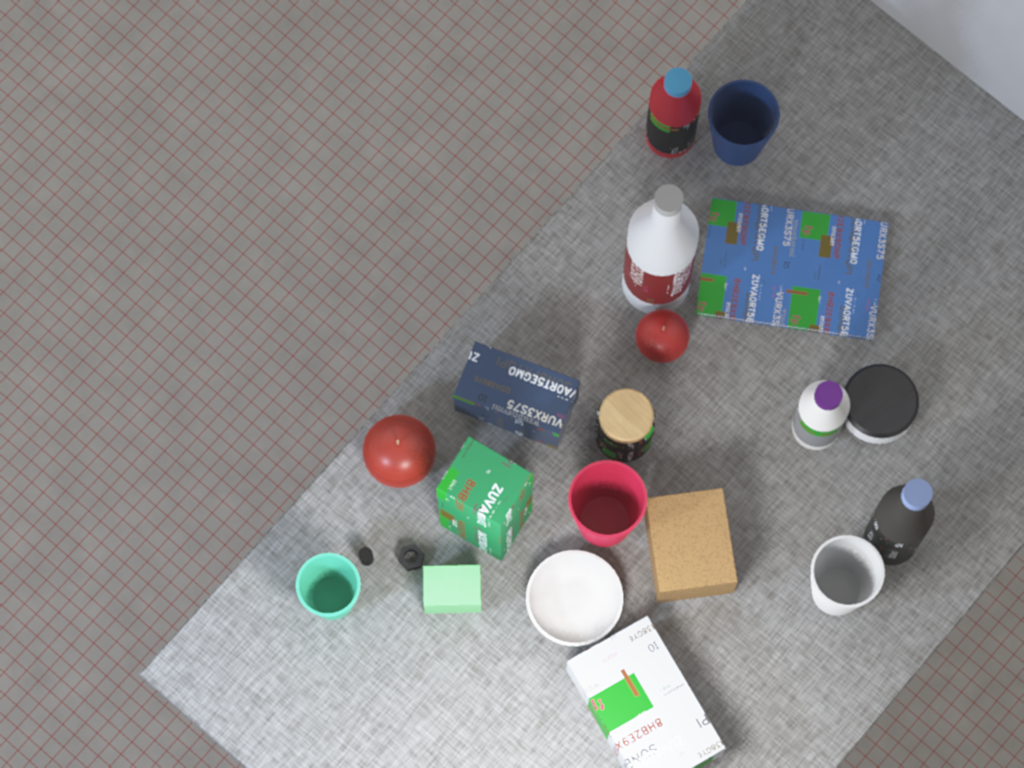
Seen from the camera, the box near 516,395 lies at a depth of 3.25 m.
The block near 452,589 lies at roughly 3.22 m from the camera.
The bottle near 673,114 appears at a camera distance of 3.27 m.
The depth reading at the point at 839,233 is 3.36 m.
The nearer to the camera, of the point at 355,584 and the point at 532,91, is the point at 355,584.
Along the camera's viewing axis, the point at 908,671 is 3.25 m out.
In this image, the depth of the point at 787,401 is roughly 3.33 m.
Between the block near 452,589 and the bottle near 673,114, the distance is 0.57 m.
